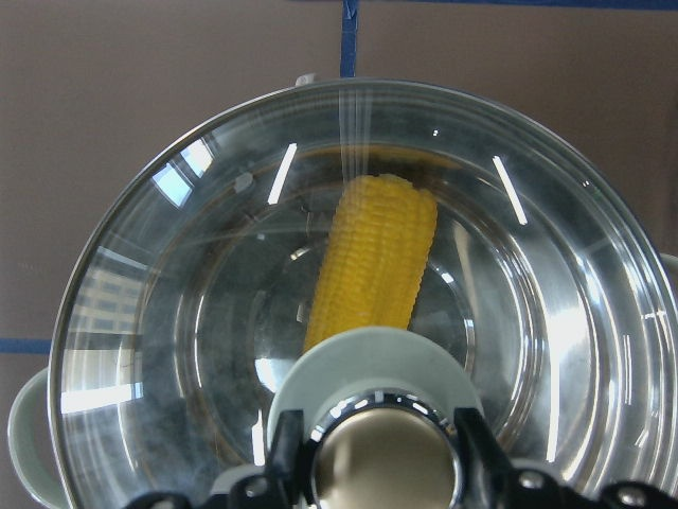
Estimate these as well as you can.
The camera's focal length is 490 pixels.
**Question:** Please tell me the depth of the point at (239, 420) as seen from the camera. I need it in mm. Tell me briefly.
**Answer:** 262 mm or so.

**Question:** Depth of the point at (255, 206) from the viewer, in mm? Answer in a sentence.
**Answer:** That's 230 mm.

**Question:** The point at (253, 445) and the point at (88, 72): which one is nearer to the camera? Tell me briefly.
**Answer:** The point at (253, 445), by the look of it.

